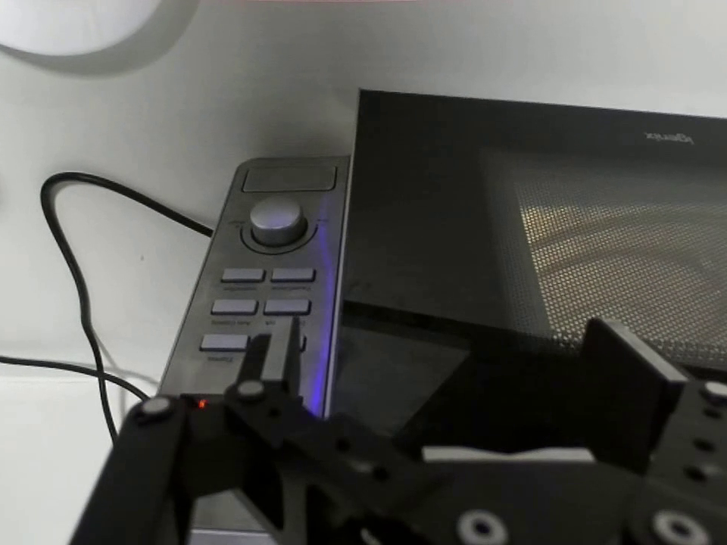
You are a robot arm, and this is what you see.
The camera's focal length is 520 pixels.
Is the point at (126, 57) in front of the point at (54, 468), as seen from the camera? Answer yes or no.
Yes.

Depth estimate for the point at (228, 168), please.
~38.0 centimetres.

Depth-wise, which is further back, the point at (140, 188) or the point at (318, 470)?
The point at (140, 188).

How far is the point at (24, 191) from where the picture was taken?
~40.3 centimetres.

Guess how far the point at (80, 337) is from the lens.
~54.7 centimetres.

